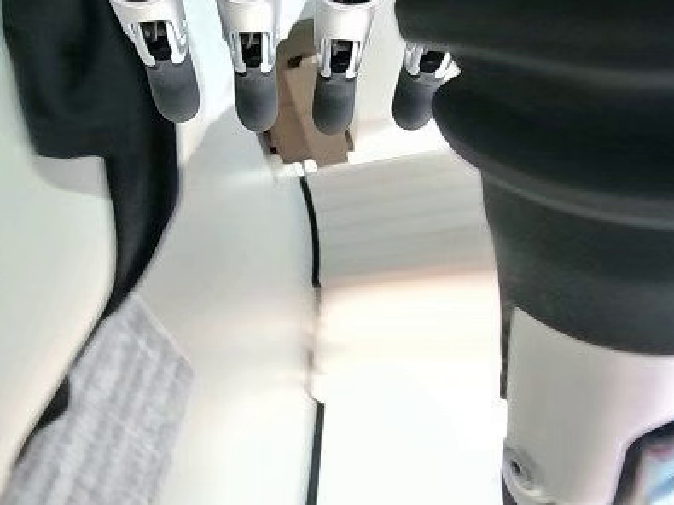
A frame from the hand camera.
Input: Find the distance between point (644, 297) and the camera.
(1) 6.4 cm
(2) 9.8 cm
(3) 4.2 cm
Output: (1)
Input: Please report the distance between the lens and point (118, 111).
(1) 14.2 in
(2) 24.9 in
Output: (1)
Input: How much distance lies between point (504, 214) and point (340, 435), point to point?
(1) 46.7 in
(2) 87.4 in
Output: (2)
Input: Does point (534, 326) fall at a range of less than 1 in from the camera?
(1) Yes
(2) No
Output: (2)
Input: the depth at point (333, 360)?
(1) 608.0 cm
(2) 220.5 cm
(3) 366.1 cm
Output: (2)
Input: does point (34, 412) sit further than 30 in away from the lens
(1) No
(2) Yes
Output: (1)
